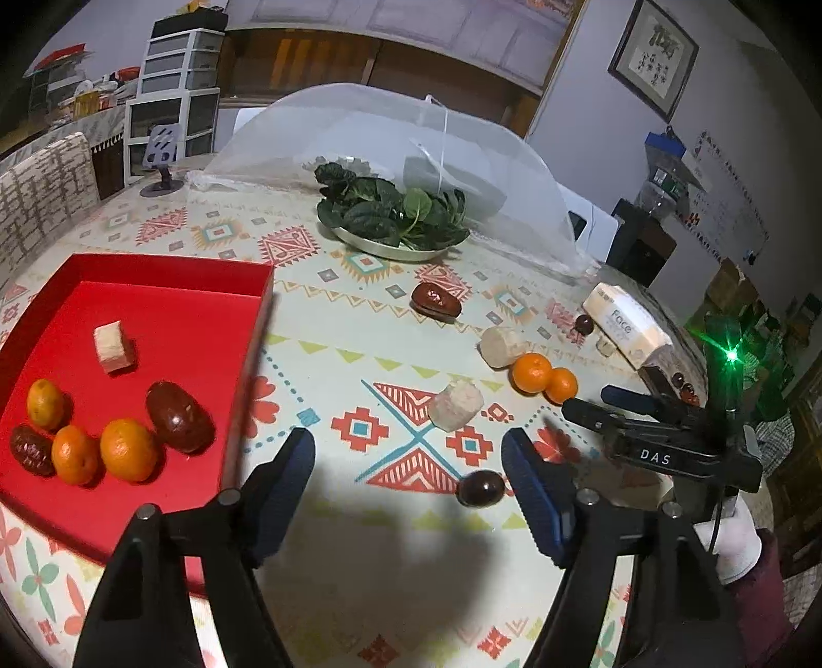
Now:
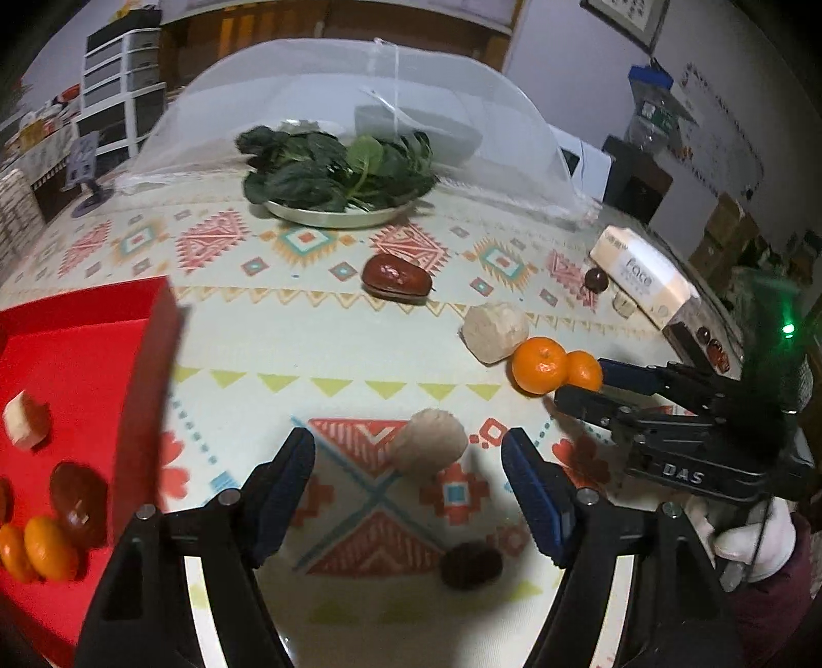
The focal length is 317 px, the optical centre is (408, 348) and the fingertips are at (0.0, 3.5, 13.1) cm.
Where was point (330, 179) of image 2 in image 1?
[390, 219]
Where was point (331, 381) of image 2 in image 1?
[388, 361]
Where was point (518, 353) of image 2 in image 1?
[517, 362]
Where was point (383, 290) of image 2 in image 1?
[427, 308]
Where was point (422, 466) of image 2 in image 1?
[448, 424]
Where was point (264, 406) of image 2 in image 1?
[341, 370]
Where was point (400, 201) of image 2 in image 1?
[440, 246]
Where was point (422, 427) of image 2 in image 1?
[449, 400]
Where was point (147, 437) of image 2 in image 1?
[248, 377]
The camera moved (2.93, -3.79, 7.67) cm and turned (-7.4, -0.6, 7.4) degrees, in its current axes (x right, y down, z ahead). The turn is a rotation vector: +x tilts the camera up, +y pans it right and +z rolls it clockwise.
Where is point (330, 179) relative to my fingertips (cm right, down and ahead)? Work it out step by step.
Same point in image 1: (390, 219)
Lens distortion: too large to triangulate
Estimated depth ≈ 24.4 cm
Right of the camera ≈ -6.9 cm
Down from the camera ≈ -14.9 cm
Offset = (right, down, depth) − fingertips = (-6.9, -14.9, 24.4) − (0.0, 3.5, 13.1) = (-6.9, -18.4, 11.3) cm
Between the fingers? no
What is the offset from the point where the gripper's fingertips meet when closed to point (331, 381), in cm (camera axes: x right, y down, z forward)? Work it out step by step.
Same point in image 1: (388, 361)
Lens distortion: small
With the camera's turn undone = (388, 361) rotated by (7.4, 0.6, -7.4) degrees = (390, 322)
Parallax in x = 390 − 331 = 59 px
Pixels from centre = 390 − 408 = -18 px
Depth = (focal length × move right − pixels from centre × move ahead) / parallax = (317 × 2.93 − (-18) × 7.67) / 59 = (928.81 − (-138.06)) / 59 = 1066.87 / 59 = 18.1 cm
Right of the camera = (x − centre x) × depth / focal length = (331 − 408) × 18.1 / 317 = -4.4 cm
Down from the camera = (y − centre y) × depth / focal length = (381 − 348) × 18.1 / 317 = 1.9 cm
Offset = (right, down, depth) − fingertips = (-4.4, 1.9, 18.1) − (0.0, 3.5, 13.1) = (-4.4, -1.6, 5.0) cm
Between the fingers? no
